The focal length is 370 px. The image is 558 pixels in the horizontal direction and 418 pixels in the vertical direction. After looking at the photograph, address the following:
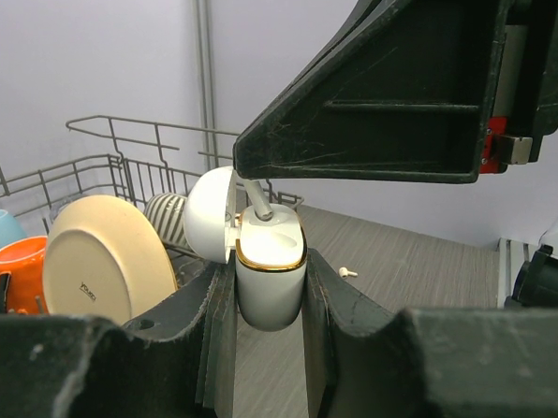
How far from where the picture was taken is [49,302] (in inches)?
15.20

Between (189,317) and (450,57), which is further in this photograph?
(450,57)

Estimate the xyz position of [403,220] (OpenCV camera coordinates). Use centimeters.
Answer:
(27.8, 2.5, 81.5)

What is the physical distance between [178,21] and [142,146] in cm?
29.4

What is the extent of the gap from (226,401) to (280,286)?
0.034 metres

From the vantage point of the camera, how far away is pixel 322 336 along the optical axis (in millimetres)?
74

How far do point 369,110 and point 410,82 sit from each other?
0.051ft

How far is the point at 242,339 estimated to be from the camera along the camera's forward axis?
0.486 meters

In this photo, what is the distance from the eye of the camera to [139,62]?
29.83 inches

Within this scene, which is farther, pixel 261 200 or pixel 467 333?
pixel 261 200

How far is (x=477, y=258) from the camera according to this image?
2.217 ft

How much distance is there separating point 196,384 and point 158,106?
2.784 ft

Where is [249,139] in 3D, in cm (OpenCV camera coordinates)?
(-1.0, -2.3, 12.1)

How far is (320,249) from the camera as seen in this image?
696 mm

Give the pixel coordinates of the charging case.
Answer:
[271,277]

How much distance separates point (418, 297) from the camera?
571 mm

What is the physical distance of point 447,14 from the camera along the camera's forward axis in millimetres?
110

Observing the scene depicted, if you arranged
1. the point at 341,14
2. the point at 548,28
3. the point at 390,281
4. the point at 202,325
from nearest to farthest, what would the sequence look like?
the point at 202,325 < the point at 548,28 < the point at 390,281 < the point at 341,14
